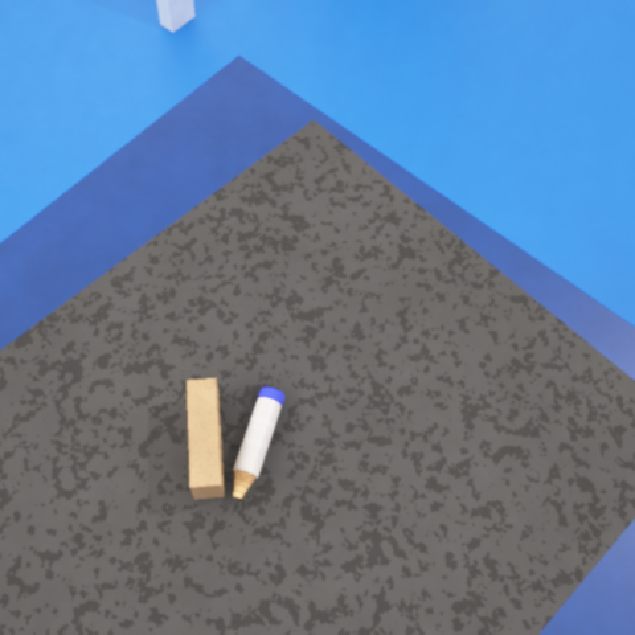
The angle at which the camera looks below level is 63 deg.
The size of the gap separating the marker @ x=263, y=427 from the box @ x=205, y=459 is 0.6 centimetres.
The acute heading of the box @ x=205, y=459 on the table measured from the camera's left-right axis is 84 deg.
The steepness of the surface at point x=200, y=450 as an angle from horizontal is 0 deg.
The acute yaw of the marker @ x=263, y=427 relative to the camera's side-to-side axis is 74 deg.
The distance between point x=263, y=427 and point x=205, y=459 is 5.1 centimetres.
